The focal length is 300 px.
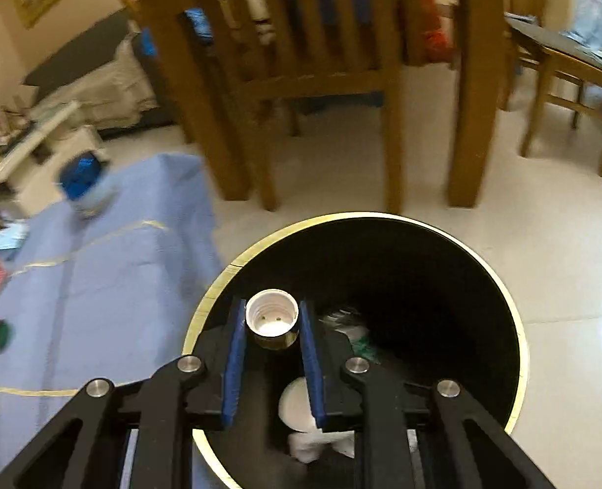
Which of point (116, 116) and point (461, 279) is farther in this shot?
point (116, 116)

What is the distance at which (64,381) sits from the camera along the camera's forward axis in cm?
15.8

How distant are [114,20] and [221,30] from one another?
1927mm

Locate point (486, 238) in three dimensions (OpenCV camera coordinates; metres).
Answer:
(0.500, -0.010, 0.703)

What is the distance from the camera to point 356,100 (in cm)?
125.2

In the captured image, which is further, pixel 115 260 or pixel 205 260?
pixel 205 260

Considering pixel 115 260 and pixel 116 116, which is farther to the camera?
pixel 116 116

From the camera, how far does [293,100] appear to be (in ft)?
3.612

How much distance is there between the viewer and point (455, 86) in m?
1.270

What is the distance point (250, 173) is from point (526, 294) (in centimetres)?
87.5

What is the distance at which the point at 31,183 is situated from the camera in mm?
940

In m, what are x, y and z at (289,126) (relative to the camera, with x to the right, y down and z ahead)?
(-0.038, -0.461, 1.132)

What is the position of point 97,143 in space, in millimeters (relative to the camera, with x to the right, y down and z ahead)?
(-1076, -535, 1289)

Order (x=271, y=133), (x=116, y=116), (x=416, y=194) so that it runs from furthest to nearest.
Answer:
(x=116, y=116), (x=271, y=133), (x=416, y=194)

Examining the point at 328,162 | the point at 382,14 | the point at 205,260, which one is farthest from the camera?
the point at 328,162

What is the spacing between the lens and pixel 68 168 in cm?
25.6

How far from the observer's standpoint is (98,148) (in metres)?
1.288

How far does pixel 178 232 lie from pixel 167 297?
8.9 cm

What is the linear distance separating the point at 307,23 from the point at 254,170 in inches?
16.84

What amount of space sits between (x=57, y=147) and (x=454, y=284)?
64.87 inches

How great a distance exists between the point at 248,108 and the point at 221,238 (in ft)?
1.263

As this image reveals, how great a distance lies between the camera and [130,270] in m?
0.221

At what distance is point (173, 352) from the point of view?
18.1 cm
